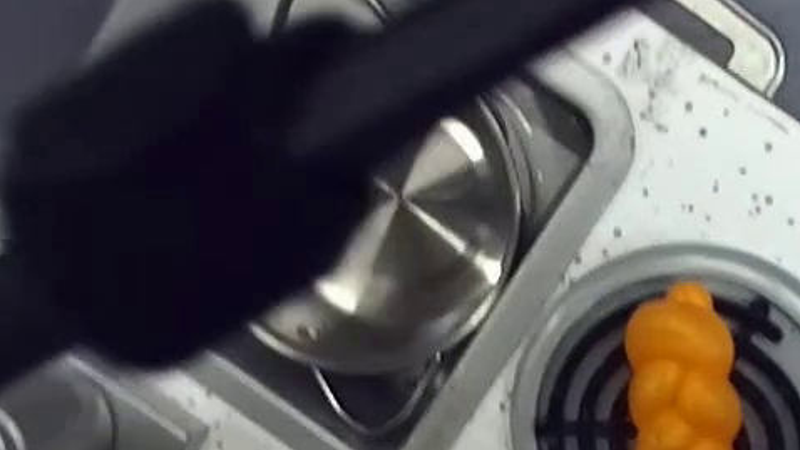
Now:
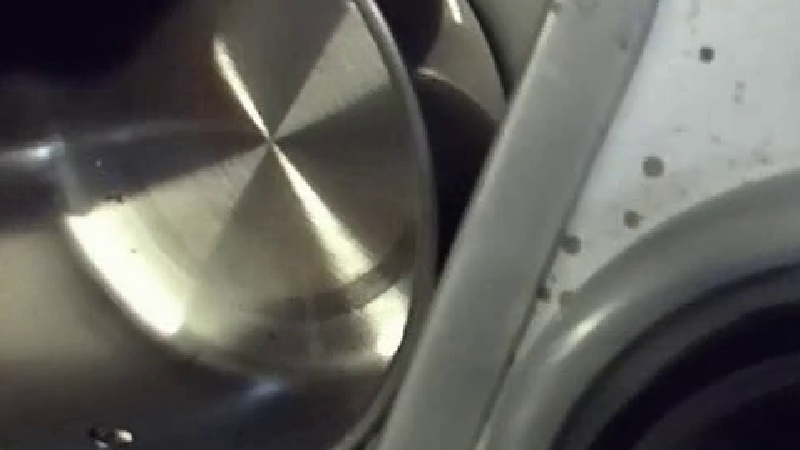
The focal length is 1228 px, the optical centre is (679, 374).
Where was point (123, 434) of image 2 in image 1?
[332, 326]
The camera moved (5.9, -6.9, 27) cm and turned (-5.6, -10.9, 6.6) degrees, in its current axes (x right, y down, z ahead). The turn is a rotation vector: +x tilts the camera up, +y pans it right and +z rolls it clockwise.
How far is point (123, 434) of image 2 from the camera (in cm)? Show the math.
In image 1: (332, 326)
Lens distortion: small
Corrected for the turn = (332, 326) rotated by (5.6, 10.9, -6.6) degrees = (562, 235)
Disparity in x = 562 - 123 = 439 px
Pixels from centre = 562 - 679 = -117 px
Depth = (focal length * move right - pixels from centre * move ahead) / disparity = (1228 * 5.9 - (-117) * 27) / 439 = (7245.2 - (-3159)) / 439 = 10404.2 / 439 = 23.7 cm
